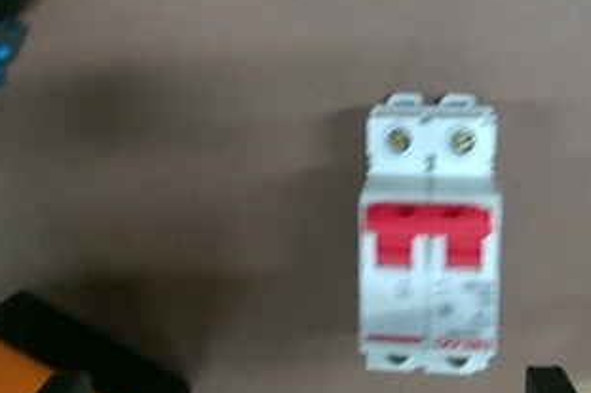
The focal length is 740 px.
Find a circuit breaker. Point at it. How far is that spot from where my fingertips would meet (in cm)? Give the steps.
Where the fingertips would meet: at (309, 382), depth ~ 16.4 cm
Circuit breaker: at (430, 236), depth ~ 18.5 cm
Ahead = object depth - fingertip depth = 18.5 - 16.4 = 2.1 cm
Right of the fingertips ~ 2.9 cm
Down from the fingertips ~ -2.9 cm
Straight-line distance = sqrt(ahead**2 + right**2 + down**2) = sqrt(2.1**2 + 2.9**2 + (-2.9)**2) = 4.6 cm
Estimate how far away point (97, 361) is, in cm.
26.1
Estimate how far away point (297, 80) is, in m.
0.252
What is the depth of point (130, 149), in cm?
26.2
